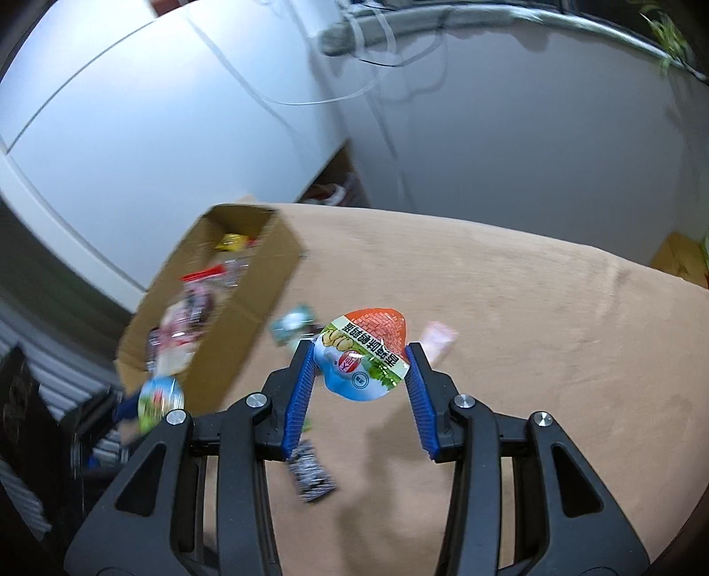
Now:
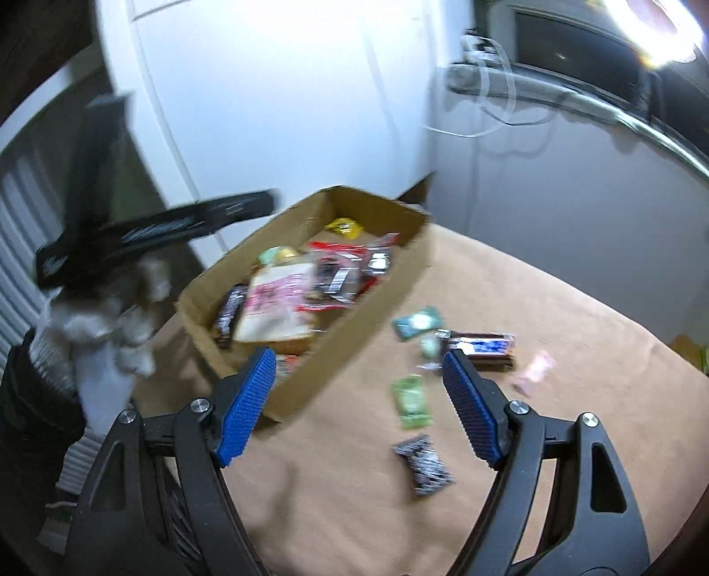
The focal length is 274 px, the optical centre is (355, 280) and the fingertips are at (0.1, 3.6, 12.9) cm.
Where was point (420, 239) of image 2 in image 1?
[264, 240]
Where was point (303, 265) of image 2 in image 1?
[182, 300]
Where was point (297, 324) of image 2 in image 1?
[184, 354]
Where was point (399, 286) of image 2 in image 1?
[264, 291]
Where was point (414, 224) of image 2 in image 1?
[261, 224]
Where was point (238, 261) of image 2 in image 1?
[149, 309]
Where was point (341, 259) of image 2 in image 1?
[200, 287]
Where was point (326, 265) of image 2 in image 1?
[190, 297]
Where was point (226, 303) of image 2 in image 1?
[149, 347]
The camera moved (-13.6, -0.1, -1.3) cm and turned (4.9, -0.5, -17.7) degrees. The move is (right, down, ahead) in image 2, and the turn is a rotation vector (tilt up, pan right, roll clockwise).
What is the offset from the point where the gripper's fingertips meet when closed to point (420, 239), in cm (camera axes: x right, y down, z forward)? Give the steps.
Match in image 1: (264, 240)
Lens distortion: small
Corrected for the turn = (264, 240) rotated by (-4.9, 0.5, 17.7) degrees = (280, 238)
Disparity in x = 280 − 420 = -140 px
Pixels from centre = 280 − 355 = -75 px
Depth = (focal length × move right − pixels from centre × move ahead) ÷ disparity = (274 × (-13.6) − (-75) × (-1.3)) ÷ (-140) = (-3726.4 − 97.5) ÷ (-140) = -3823.9 ÷ (-140) = 27.3 cm
Right of the camera = (x − centre x) × depth ÷ focal length = (420 − 355) × 27.3 ÷ 274 = 6.5 cm
Down from the camera = (y − centre y) × depth ÷ focal length = (239 − 280) × 27.3 ÷ 274 = -4.1 cm
Offset = (right, down, depth) − fingertips = (6.5, -4.1, 27.3) − (0.1, 3.6, 12.9) = (6.4, -7.7, 14.4) cm
Would the fingertips close on that exact spot? no
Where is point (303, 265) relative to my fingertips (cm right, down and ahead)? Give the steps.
Match in image 1: (182, 300)
Lens distortion: too large to triangulate
Estimated depth ≈ 28.1 cm
Right of the camera ≈ -5.5 cm
Down from the camera ≈ -1.6 cm
Offset = (right, down, depth) − fingertips = (-5.5, -1.6, 28.1) − (0.1, 3.6, 12.9) = (-5.6, -5.2, 15.2) cm
Would the fingertips close on that exact spot? no
